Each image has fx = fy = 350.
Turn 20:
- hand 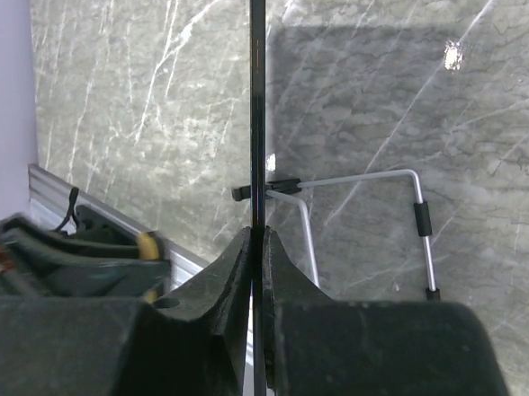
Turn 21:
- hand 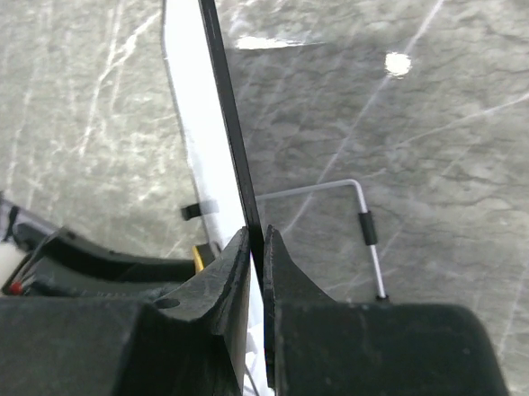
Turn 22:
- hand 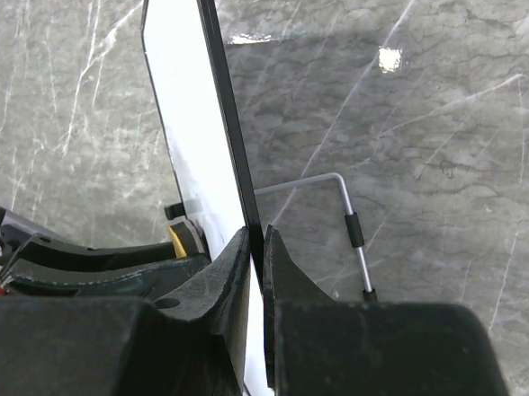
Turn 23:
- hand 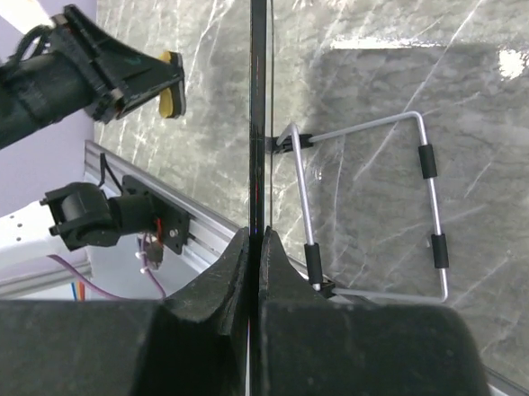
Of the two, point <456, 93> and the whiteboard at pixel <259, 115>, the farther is point <456, 93>.
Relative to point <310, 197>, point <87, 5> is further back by 0.304m.
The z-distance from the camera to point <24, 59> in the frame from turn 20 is 0.627m.
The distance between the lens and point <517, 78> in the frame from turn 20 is 0.227m.
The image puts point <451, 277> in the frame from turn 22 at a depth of 0.256m.
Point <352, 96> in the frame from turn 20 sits 0.295m from the camera.
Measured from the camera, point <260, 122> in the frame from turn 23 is 0.127m away.
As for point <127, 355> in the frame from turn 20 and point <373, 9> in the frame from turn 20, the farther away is point <373, 9> in the frame from turn 20.
